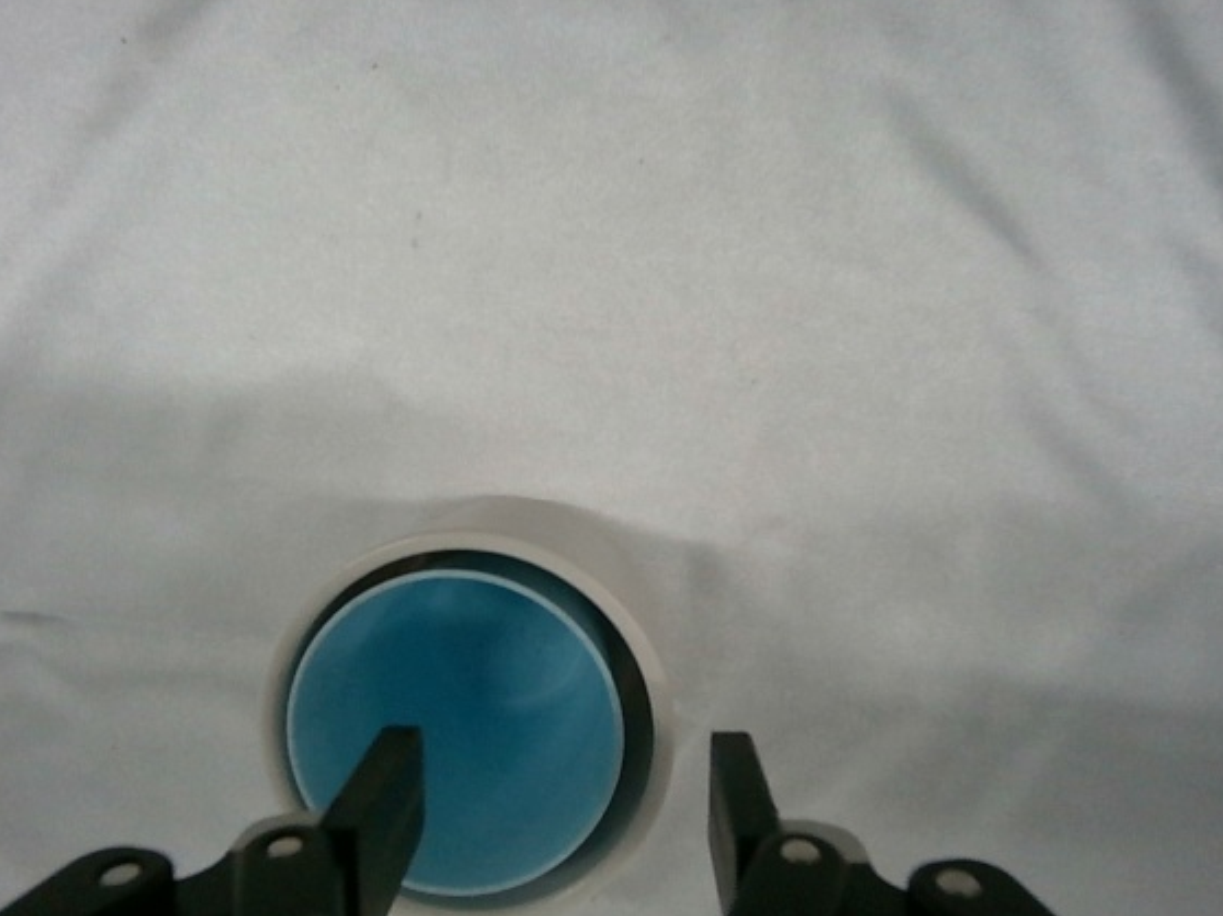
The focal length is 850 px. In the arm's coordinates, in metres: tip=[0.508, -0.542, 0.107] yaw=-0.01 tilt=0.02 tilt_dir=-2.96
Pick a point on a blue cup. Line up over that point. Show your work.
Blue cup: pixel (454, 754)
Where the gripper would land: (574, 740)
Offset right in the picture ≈ -0.028 m
Offset up in the picture ≈ -0.005 m
Picture right, in the arm's axes = (cos(yaw), sin(yaw)) = (cos(-0.01), sin(-0.01)) = (1.000, -0.010)
Picture up, in the arm's axes = (-sin(yaw), cos(yaw)) = (0.010, 1.000)
Move = offset right × picture right + offset up × picture up = -0.028 × (1.000, -0.010) + (-0.005) × (0.010, 1.000) = (-0.028, -0.005) m
Goal = tip + move = (0.508, -0.542) + (-0.028, -0.005) = (0.480, -0.547) m
Distance to move = √((-0.028)² + (-0.005)²) = 0.028 m
Lined up before the move (within 0.02 m)? 0.028 ≥ 0.02, so no
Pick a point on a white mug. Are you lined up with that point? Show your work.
White mug: pixel (645, 662)
Where the gripper would land: (574, 740)
Offset right in the picture ≈ 0.017 m
Offset up in the picture ≈ 0.017 m
Picture right, in the arm's axes = (cos(yaw), sin(yaw)) = (cos(-0.01), sin(-0.01)) = (1.000, -0.010)
Picture up, in the arm's axes = (-sin(yaw), cos(yaw)) = (0.010, 1.000)
Move = offset right × picture right + offset up × picture up = 0.017 × (1.000, -0.010) + 0.017 × (0.010, 1.000) = (0.017, 0.017) m
Goal = tip + move = (0.508, -0.542) + (0.017, 0.017) = (0.525, -0.525) m
Distance to move = √(0.017² + 0.017²) = 0.024 m
Lined up (within 0.02 m)? 0.024 ≥ 0.02, so no
